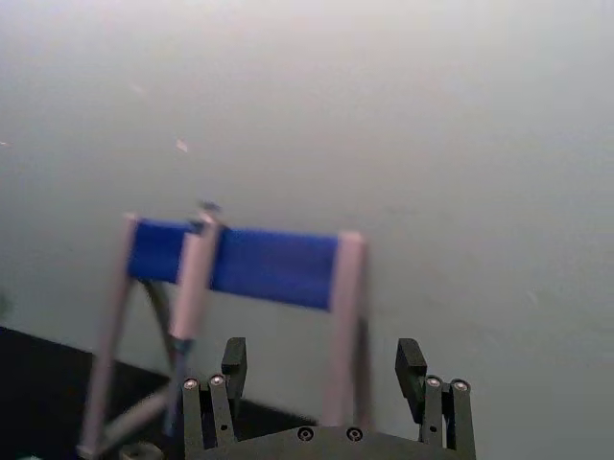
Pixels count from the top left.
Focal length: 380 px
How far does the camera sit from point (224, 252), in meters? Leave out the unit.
0.391
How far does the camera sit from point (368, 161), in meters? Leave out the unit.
0.436
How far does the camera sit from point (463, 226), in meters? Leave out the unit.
0.406
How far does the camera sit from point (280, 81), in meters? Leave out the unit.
0.464
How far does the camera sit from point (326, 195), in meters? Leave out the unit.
0.462
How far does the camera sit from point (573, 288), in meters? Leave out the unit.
0.376
